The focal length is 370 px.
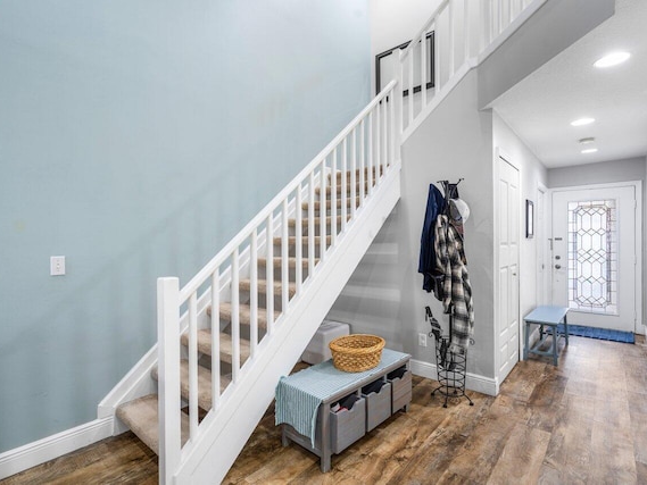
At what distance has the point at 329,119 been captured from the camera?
4.18m

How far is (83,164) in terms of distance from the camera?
7.40ft

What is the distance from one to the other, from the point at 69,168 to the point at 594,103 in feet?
12.0

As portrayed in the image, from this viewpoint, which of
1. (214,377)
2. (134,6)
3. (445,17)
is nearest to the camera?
(214,377)

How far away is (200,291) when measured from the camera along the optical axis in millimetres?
2880

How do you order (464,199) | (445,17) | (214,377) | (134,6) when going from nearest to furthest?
(214,377), (134,6), (464,199), (445,17)

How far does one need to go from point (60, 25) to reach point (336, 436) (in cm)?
286

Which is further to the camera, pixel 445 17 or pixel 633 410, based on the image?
pixel 445 17

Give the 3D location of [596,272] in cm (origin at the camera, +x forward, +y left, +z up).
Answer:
(498, -355, -39)

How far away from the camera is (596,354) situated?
400cm

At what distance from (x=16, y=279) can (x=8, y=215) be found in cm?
36

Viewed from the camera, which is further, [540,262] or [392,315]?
[540,262]

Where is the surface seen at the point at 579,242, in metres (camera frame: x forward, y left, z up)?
(5.08, -3.39, 0.00)

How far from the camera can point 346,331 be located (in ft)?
12.1

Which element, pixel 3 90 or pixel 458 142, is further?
pixel 458 142

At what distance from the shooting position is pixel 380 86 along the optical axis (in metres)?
4.79

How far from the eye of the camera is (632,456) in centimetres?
218

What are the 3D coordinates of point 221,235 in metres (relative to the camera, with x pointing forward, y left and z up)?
(3.04, 0.84, 0.05)

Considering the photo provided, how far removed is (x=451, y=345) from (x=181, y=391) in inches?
77.3

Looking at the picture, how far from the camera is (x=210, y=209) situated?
2.96 metres

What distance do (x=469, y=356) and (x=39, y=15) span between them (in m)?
3.76

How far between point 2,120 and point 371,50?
13.6 feet

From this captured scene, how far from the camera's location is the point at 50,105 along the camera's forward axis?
6.96 ft
